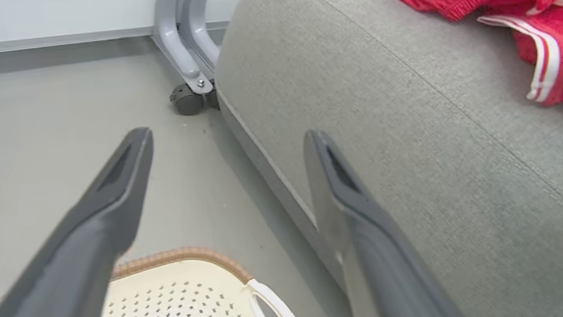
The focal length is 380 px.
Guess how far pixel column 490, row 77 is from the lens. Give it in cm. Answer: Roughly 37.5 cm from the viewpoint.
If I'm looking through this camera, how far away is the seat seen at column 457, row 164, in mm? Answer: Roughly 353 mm.
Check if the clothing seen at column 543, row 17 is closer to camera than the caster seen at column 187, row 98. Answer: yes
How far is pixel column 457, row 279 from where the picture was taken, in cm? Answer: About 36.5 cm from the camera.
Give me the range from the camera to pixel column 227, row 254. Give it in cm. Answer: About 55.1 cm from the camera.
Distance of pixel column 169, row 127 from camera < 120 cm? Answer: yes
